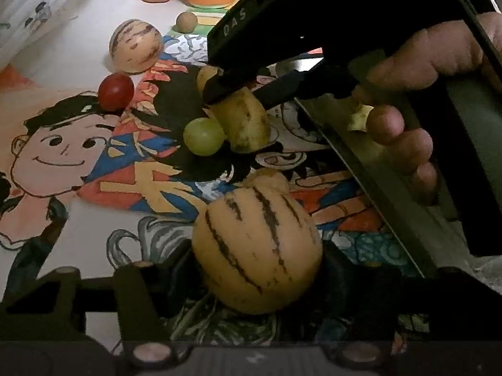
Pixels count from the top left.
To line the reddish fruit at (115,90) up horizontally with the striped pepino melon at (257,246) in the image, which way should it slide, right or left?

Right.

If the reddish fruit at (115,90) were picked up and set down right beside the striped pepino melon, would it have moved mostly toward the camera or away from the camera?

Toward the camera.

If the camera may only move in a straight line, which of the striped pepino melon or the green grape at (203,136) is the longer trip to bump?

The green grape.

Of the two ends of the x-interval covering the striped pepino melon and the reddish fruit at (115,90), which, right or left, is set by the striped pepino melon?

Right.

